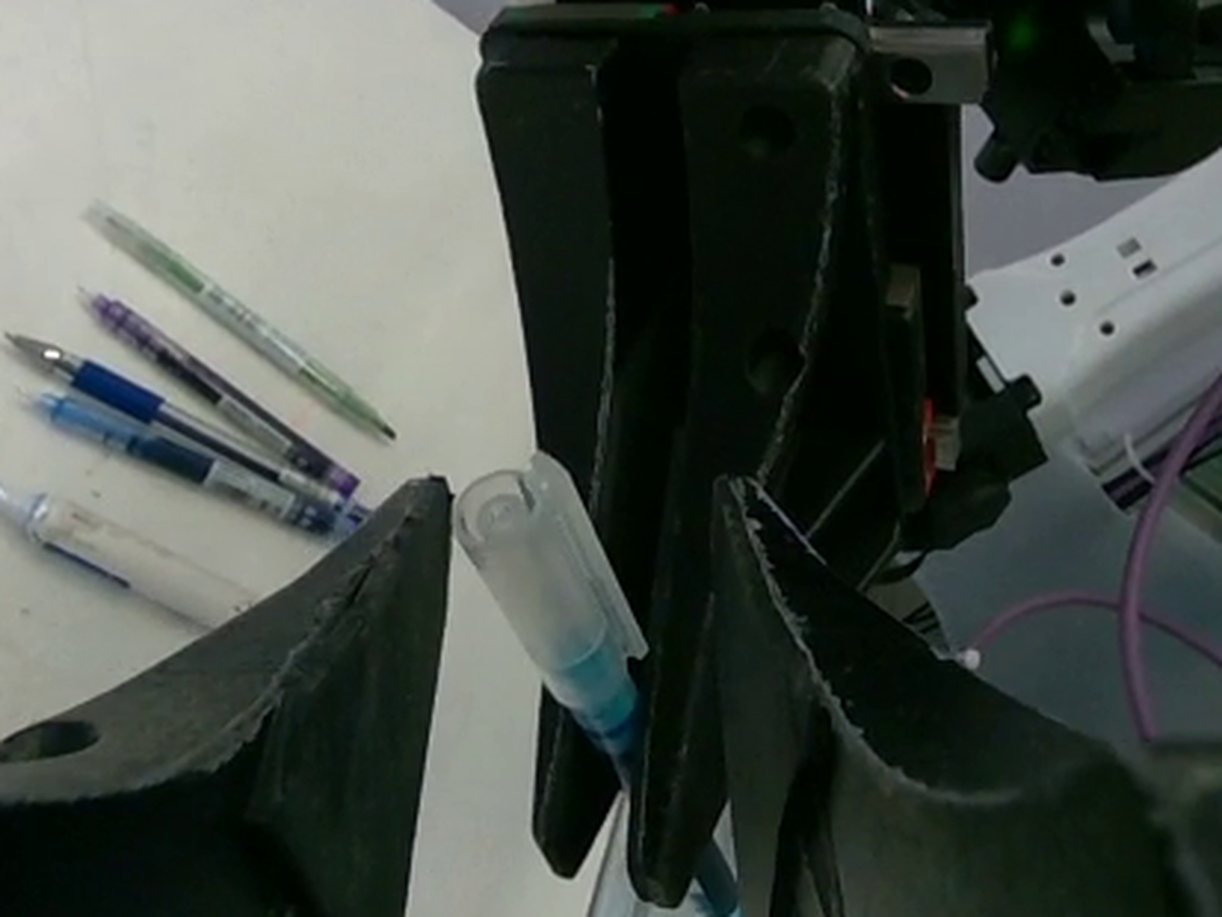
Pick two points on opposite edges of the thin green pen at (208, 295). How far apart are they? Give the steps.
Actual span ≈ 14.8 cm
Edges: (90, 207), (395, 436)
Apparent span = sqrt((395 - 90)^2 + (436 - 207)^2) = 381 px
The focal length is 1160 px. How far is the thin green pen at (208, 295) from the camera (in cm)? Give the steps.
Depth = focal length * actual span / apparent span = 1160 * 14.8 / 381 = 45.1 cm
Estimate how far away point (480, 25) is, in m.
0.748
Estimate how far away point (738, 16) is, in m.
0.160
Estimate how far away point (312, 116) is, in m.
0.563
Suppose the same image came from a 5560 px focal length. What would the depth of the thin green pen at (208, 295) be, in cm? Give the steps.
Depth = focal length * actual span / apparent span = 5560 * 14.8 / 381 = 216.0 cm
